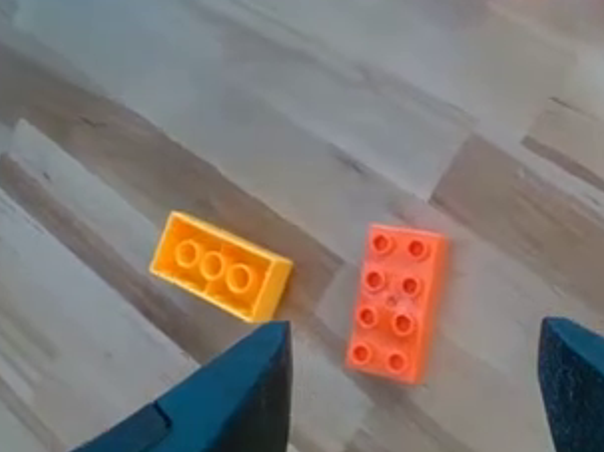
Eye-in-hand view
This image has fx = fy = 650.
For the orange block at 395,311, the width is 35 mm.
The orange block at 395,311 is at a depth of 278 mm.
